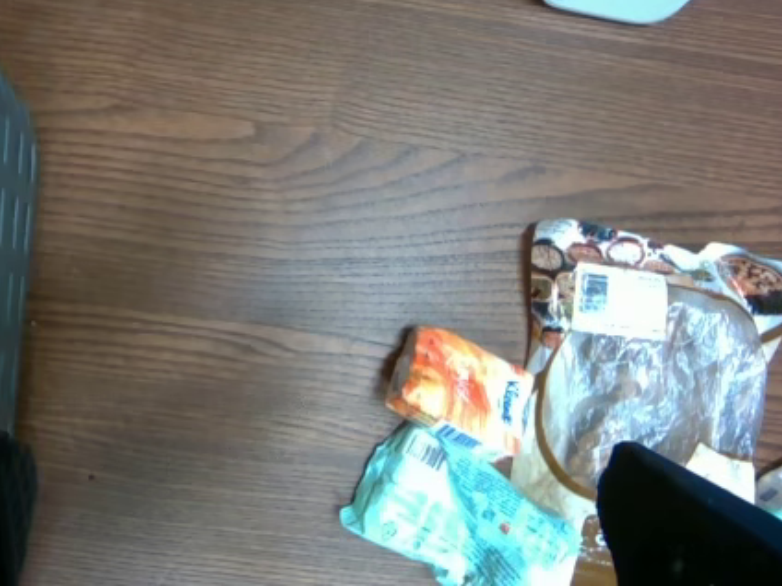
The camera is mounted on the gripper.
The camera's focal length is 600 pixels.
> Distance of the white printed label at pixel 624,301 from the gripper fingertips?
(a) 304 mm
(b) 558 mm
(a)
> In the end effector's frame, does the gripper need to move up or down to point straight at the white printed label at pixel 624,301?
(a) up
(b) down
(b)
